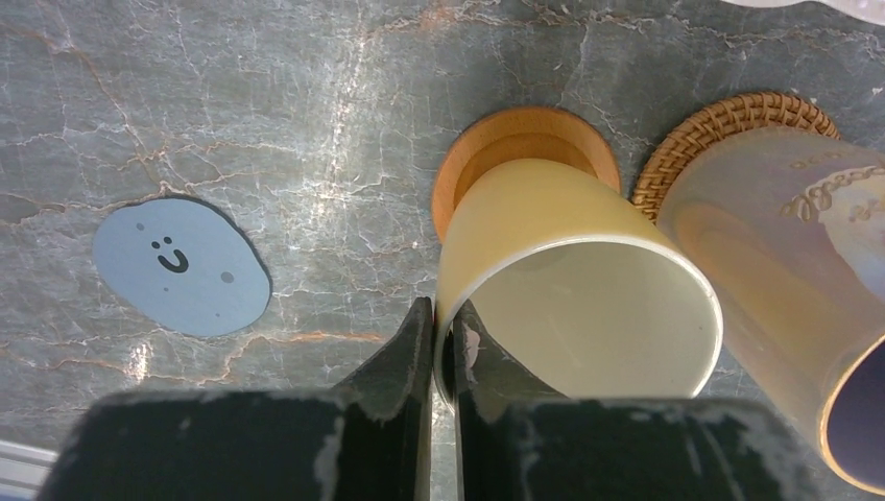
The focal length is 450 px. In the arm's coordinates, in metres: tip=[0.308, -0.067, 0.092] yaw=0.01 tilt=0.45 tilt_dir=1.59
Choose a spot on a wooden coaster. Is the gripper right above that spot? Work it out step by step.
Wooden coaster: pixel (524, 133)
Where the gripper would land: (444, 221)
Gap right in the picture ≈ 0.035 m
Gap up in the picture ≈ 0.044 m
Picture right, in the arm's axes = (cos(yaw), sin(yaw)) = (cos(0.01), sin(0.01)) = (1.000, 0.010)
Picture up, in the arm's axes = (-sin(yaw), cos(yaw)) = (-0.010, 1.000)
Move = gap right × picture right + gap up × picture up = 0.035 × (1.000, 0.010) + 0.044 × (-0.010, 1.000) = (0.035, 0.044) m
New position = tip + move = (0.308, -0.067) + (0.035, 0.044) = (0.343, -0.023) m
Length of the move = √(0.035² + 0.044²) = 0.056 m
Lined up (within 0.02 m)? 0.056 ≥ 0.02, so no
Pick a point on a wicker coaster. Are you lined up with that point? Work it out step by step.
Wicker coaster: pixel (747, 112)
Where the gripper would land: (444, 221)
Gap right in the picture ≈ 0.132 m
Gap up in the picture ≈ 0.053 m
Picture right, in the arm's axes = (cos(yaw), sin(yaw)) = (cos(0.01), sin(0.01)) = (1.000, 0.010)
Picture up, in the arm's axes = (-sin(yaw), cos(yaw)) = (-0.010, 1.000)
Move = gap right × picture right + gap up × picture up = 0.132 × (1.000, 0.010) + 0.053 × (-0.010, 1.000) = (0.131, 0.054) m
New position = tip + move = (0.308, -0.067) + (0.131, 0.054) = (0.439, -0.013) m
Length of the move = √(0.131² + 0.054²) = 0.142 m
Lined up (within 0.02 m)? 0.142 ≥ 0.02, so no
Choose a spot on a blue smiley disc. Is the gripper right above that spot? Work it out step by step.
Blue smiley disc: pixel (173, 255)
Where the gripper would land: (444, 221)
Gap right in the picture ≈ -0.141 m
Gap up in the picture ≈ -0.020 m
Picture right, in the arm's axes = (cos(yaw), sin(yaw)) = (cos(0.01), sin(0.01)) = (1.000, 0.010)
Picture up, in the arm's axes = (-sin(yaw), cos(yaw)) = (-0.010, 1.000)
Move = gap right × picture right + gap up × picture up = -0.141 × (1.000, 0.010) + (-0.020) × (-0.010, 1.000) = (-0.141, -0.021) m
New position = tip + move = (0.308, -0.067) + (-0.141, -0.021) = (0.167, -0.088) m
Length of the move = √((-0.141)² + (-0.021)²) = 0.143 m
Lined up (within 0.02 m)? 0.143 ≥ 0.02, so no
